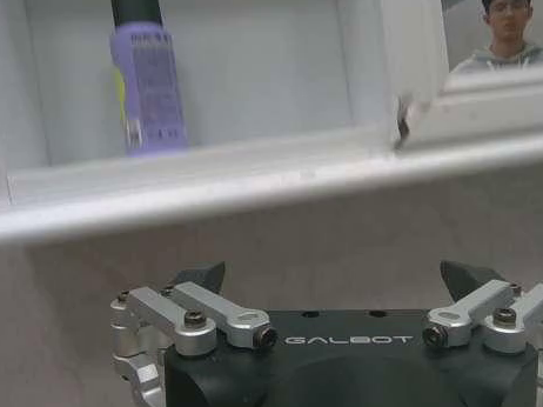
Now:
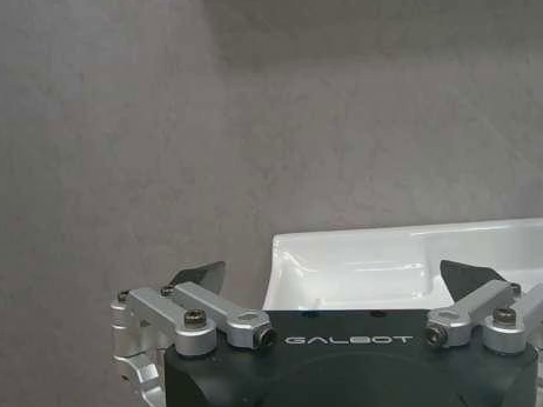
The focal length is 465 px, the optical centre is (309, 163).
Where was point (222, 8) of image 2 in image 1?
[68, 272]
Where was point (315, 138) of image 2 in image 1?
out of view
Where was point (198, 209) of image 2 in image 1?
out of view
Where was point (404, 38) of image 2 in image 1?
[345, 281]
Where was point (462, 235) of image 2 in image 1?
out of view
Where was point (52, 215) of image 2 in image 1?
out of view
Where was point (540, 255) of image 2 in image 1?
out of view
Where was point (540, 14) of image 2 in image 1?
[505, 230]
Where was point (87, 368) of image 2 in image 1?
out of view
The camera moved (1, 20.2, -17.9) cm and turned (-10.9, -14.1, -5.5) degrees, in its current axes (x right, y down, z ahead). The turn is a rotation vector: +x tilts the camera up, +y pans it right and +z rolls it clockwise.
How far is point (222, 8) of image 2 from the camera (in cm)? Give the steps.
In image 1: (68, 272)
Lens distortion: small
Without the rotation = (68, 272) rotated by (10.9, 14.1, 5.5) degrees = (198, 160)
Parallax in y = 160 - 8 = 152 px
Pixels from centre = 160 - 163 = -3 px
Depth = (focal length × move down - pixels from centre × move ahead) / parallax = (465 × 20.2 - (-3) × (-17.9)) / 152 = (9393 - 53.7) / 152 = 9339.3 / 152 = 61.4 cm
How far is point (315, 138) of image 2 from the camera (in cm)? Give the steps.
In image 1: out of view, so can't triangulate
Depth ≈ 64.4 cm
